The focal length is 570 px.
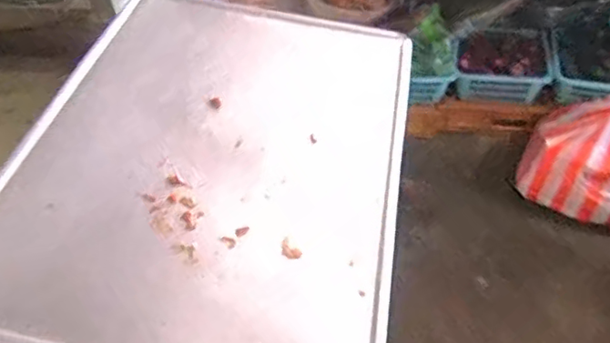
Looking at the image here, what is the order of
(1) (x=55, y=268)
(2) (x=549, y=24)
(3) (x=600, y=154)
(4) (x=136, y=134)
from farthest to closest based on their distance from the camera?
(2) (x=549, y=24) > (3) (x=600, y=154) > (4) (x=136, y=134) > (1) (x=55, y=268)

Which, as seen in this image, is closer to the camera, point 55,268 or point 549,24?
point 55,268

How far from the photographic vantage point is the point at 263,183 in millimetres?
501

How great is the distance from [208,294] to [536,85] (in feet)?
5.529

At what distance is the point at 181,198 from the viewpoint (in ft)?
1.568

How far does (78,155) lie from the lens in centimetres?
49.5

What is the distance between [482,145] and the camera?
1923 millimetres

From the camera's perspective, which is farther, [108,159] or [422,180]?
[422,180]

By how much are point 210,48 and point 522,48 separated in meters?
1.751

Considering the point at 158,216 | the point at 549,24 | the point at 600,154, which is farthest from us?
the point at 549,24

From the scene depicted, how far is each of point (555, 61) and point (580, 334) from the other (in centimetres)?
88.0

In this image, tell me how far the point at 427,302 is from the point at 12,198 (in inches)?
49.19

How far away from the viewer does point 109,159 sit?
497mm

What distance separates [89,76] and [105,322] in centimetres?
27.0

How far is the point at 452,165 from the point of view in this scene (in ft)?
6.347

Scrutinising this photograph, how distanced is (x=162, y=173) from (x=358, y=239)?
0.179 metres

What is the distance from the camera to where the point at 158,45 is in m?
0.609

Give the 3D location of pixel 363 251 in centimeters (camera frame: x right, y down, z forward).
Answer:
(4.7, 6.5, 46.1)

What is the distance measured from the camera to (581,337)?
1.513 metres

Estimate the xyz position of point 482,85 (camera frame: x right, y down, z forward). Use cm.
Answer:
(57.8, -28.3, 188.9)

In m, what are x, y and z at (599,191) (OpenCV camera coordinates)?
(0.843, 0.058, 1.659)

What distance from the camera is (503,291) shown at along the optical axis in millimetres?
1578

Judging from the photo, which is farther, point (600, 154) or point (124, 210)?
point (600, 154)
